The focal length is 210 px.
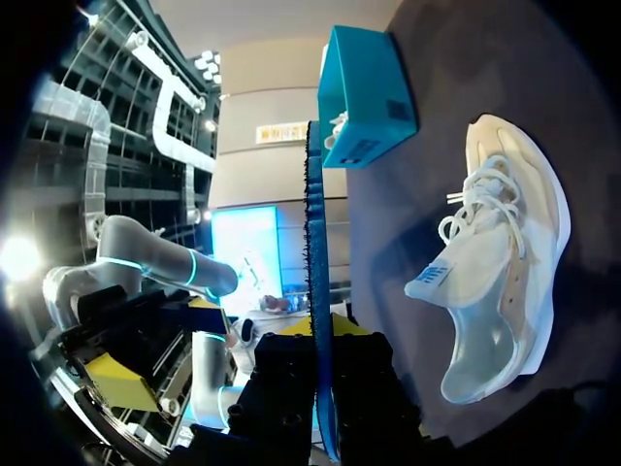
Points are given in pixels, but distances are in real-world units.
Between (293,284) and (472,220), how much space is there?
6.565 ft

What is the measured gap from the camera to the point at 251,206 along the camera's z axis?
6.003ft

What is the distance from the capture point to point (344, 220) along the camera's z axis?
201.4 cm

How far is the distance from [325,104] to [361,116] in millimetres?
435

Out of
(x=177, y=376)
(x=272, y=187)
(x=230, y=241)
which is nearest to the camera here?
(x=230, y=241)

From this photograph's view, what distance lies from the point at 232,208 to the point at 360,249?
58.83 inches

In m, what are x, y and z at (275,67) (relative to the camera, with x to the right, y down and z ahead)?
(-0.548, -1.915, 1.638)

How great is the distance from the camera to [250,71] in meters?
1.623

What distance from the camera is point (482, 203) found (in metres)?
0.130

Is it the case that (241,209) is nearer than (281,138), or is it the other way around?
(241,209)

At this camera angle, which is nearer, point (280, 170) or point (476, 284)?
point (476, 284)

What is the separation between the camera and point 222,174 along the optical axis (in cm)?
190.0

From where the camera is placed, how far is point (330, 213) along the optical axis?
200.1 cm

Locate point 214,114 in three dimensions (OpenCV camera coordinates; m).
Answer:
(-3.330, -3.805, 4.725)

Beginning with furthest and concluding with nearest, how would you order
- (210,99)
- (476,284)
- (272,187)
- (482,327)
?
1. (210,99)
2. (272,187)
3. (482,327)
4. (476,284)

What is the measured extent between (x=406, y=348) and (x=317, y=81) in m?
2.646

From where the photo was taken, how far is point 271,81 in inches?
72.15

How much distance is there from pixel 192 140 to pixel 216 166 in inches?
181.01

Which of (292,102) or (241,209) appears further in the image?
(292,102)

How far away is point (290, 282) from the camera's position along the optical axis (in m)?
2.020

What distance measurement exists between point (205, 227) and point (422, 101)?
22.539ft

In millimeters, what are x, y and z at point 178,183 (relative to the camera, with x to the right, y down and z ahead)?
(-4342, -1661, 4781)

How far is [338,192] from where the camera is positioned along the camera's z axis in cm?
200.5
